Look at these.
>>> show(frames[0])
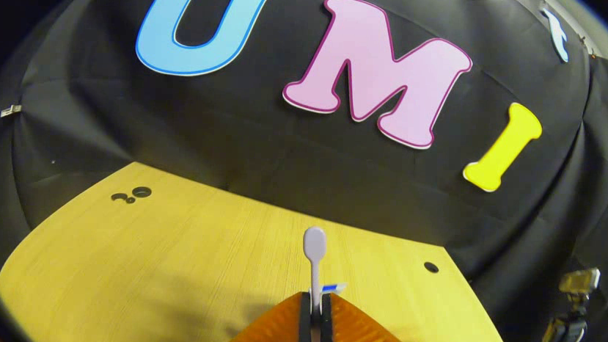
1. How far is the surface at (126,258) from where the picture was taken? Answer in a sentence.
The depth is 12.0 in.
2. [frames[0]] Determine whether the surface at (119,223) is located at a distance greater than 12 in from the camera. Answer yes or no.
yes
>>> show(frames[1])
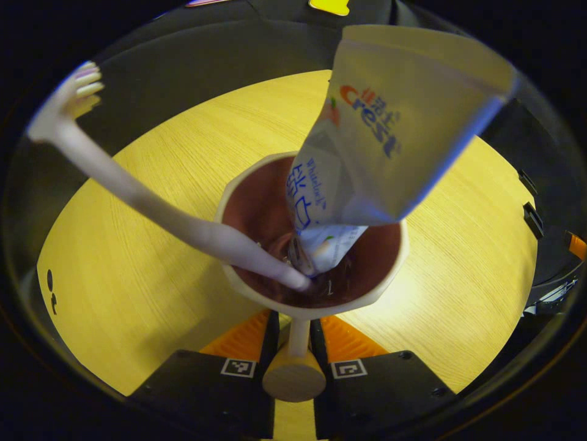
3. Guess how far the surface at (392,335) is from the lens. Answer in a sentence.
The depth is 4.8 in.
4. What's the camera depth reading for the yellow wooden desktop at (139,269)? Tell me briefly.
Looks like 5.7 in.
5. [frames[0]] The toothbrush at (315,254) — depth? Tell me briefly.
Roughly 5.1 in from the viewpoint.
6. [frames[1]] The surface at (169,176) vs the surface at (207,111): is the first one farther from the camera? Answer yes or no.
no
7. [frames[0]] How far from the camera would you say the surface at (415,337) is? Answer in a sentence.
The camera is 12.0 in from the surface at (415,337).
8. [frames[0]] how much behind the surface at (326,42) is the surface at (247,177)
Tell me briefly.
Something like 7.1 in.
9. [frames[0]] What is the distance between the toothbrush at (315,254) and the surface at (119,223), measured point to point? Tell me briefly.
About 18.6 in apart.
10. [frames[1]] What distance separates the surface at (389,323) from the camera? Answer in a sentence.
Its depth is about 5.0 in.
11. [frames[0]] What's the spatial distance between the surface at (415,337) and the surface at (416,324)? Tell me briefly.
Best guess: 1.6 in.
